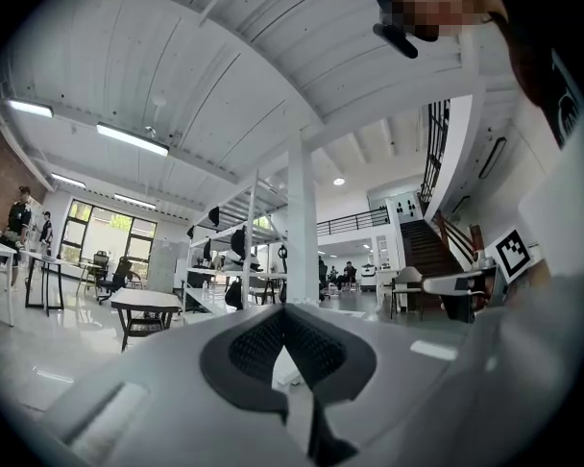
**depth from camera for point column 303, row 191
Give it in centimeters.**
Roughly 150.5 cm.

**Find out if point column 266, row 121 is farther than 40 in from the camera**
Yep

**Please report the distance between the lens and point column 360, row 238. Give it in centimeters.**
It's roughly 637.6 cm from the lens.

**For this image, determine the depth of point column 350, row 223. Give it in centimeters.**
About 692.0 cm from the camera.

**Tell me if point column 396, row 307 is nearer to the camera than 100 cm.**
Nope

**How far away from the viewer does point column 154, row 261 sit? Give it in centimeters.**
Approximately 372.1 cm.

